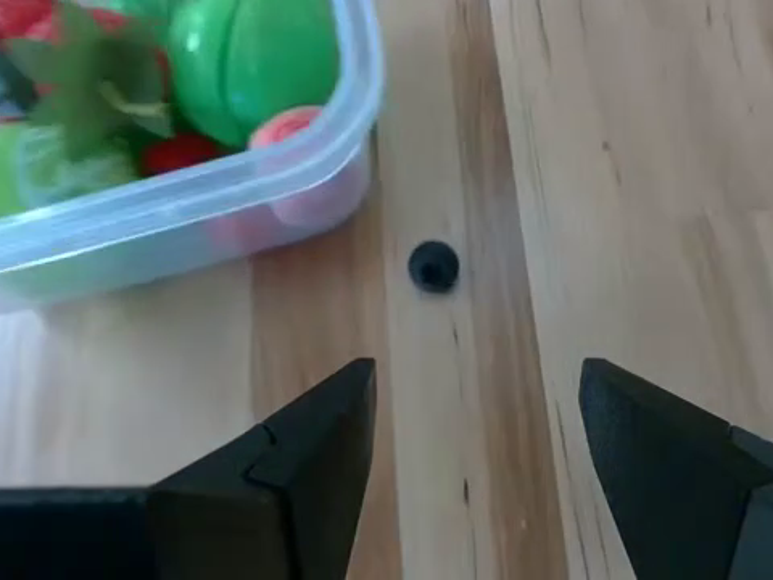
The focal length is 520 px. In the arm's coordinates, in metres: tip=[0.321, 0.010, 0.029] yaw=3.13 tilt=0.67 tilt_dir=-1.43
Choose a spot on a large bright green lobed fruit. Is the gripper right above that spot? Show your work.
Large bright green lobed fruit: pixel (253, 47)
Where the gripper would land: (495, 406)
Gap right in the image ≈ -0.059 m
Gap up in the image ≈ 0.088 m
Image right, in the arm's axes = (cos(yaw), sin(yaw)) = (cos(3.13), sin(3.13)) = (-1.000, 0.012)
Image up, in the arm's axes = (-sin(yaw), cos(yaw)) = (-0.012, -1.000)
Move = gap right * image right + gap up * image up = -0.059 * (-1.000, 0.012) + 0.088 * (-0.012, -1.000) = (0.058, -0.089) m
New position = tip + move = (0.321, 0.010) + (0.058, -0.089) = (0.379, -0.079) m
Length of the move = sqrt(0.058^2 + (-0.089)^2) = 0.106 m
Lined up (within 0.02 m)? 0.106 >= 0.02, so no
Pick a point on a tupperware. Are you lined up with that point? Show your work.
Tupperware: pixel (145, 231)
Where the gripper would land: (495, 406)
Gap right in the image ≈ -0.068 m
Gap up in the image ≈ 0.029 m
Image right, in the arm's axes = (cos(yaw), sin(yaw)) = (cos(3.13), sin(3.13)) = (-1.000, 0.012)
Image up, in the arm's axes = (-sin(yaw), cos(yaw)) = (-0.012, -1.000)
Move = gap right * image right + gap up * image up = -0.068 * (-1.000, 0.012) + 0.029 * (-0.012, -1.000) = (0.068, -0.030) m
New position = tip + move = (0.321, 0.010) + (0.068, -0.030) = (0.389, -0.020) m
Length of the move = sqrt(0.068^2 + (-0.030)^2) = 0.074 m
Lined up (within 0.02 m)? 0.074 >= 0.02, so no
